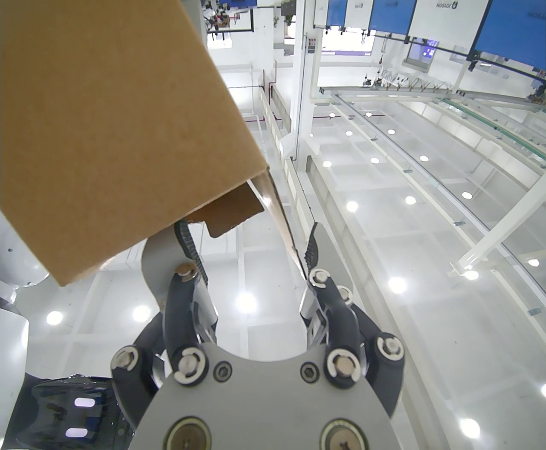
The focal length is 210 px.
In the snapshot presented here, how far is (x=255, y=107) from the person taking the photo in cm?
800.5

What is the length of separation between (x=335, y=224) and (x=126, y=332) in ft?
16.534

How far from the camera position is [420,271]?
338.3 cm

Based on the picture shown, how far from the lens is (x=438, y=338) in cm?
278.3

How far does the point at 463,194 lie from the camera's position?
12.371 ft

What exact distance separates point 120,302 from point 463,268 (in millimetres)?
6402

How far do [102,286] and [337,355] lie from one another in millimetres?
6159

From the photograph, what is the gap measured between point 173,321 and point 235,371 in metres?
0.029

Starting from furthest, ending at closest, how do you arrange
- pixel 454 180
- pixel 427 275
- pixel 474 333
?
pixel 454 180 → pixel 427 275 → pixel 474 333

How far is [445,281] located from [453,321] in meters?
0.624

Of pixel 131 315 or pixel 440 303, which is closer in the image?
pixel 440 303

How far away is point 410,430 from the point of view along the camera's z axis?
93.02 inches

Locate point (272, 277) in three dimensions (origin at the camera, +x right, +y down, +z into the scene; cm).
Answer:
(14.8, 101.2, 439.4)

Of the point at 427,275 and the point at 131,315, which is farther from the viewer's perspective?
the point at 131,315

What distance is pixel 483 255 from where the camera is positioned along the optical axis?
244.3cm

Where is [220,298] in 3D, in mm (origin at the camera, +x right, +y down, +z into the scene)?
(-948, 1418, 4265)

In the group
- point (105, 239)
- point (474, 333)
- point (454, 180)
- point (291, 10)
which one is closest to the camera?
point (105, 239)

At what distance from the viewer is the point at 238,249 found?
194.75 inches

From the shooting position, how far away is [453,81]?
13.305 ft

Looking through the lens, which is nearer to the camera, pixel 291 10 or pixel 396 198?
pixel 396 198

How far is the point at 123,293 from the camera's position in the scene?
4.569 meters

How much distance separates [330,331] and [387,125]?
7481mm

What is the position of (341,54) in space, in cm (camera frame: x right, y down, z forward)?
(216.0, -508.4, 559.6)
